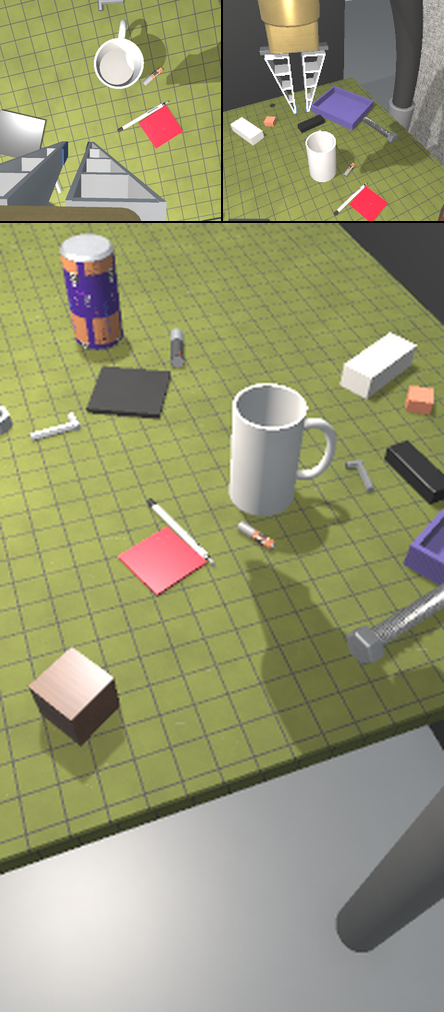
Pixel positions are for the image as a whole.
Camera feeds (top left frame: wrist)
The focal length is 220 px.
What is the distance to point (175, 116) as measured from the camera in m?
0.448

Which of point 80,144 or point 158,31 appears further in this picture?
point 80,144

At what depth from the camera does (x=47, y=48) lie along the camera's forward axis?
0.429m

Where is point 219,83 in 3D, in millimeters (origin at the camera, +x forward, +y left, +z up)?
(438, -211, 53)

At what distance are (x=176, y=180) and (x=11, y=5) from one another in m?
0.472

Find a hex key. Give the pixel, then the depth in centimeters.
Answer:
(107, 2), 41.1 centimeters

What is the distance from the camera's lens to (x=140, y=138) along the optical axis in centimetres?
45.4

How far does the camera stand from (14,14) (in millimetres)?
420

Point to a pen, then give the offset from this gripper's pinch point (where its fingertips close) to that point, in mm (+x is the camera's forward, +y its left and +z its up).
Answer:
(142, 116), offset (271, -86, 17)

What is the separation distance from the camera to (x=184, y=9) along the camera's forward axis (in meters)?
0.419

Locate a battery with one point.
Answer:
(152, 76)

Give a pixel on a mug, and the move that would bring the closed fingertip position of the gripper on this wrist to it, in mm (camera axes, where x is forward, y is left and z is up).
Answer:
(119, 61), offset (259, -41, 123)

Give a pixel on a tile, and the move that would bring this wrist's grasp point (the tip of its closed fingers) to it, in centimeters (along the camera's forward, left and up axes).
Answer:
(160, 126), offset (27.7, -12.4, -0.3)

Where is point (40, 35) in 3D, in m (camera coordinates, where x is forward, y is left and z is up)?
(0.426, 0.133, 0.143)

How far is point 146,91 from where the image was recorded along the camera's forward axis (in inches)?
17.35

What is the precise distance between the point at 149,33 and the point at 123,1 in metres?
0.074

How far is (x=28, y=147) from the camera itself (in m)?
0.450

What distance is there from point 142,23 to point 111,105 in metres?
0.165

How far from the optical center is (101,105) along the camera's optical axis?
0.445m

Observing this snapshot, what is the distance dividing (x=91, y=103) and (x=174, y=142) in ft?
0.601
